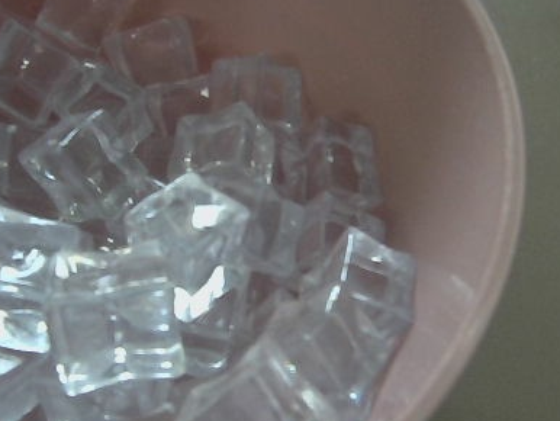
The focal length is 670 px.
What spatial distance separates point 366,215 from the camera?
182 mm

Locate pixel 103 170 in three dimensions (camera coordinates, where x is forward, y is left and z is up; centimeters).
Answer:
(18.3, 4.8, 1.1)

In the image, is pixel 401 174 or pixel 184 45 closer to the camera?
pixel 401 174

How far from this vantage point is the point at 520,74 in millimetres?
281

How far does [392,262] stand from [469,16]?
58 mm

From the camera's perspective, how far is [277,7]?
0.207 m

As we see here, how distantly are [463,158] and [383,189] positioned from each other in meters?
0.035

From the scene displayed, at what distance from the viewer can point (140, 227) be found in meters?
0.157

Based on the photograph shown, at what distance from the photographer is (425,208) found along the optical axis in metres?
0.168

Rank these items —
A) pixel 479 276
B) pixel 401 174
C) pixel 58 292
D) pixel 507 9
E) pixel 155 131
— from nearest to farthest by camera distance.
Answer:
pixel 479 276, pixel 58 292, pixel 401 174, pixel 155 131, pixel 507 9

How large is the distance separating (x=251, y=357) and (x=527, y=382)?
4.71 inches

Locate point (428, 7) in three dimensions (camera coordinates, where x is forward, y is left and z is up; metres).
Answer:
(0.167, -0.036, 0.049)

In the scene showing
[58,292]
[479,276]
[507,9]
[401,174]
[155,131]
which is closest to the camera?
[479,276]

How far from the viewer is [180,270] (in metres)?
0.151

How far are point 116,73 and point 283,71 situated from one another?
52 mm

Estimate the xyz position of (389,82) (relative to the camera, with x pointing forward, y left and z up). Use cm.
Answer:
(18.5, -3.0, 3.5)

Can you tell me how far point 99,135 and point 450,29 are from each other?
0.096 m

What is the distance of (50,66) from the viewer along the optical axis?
0.199 m

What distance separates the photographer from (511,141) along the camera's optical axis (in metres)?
0.135

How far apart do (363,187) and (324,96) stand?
0.036 m

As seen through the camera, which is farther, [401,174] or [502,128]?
[401,174]

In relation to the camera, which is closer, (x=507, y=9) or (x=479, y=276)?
(x=479, y=276)

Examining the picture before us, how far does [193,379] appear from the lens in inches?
5.47
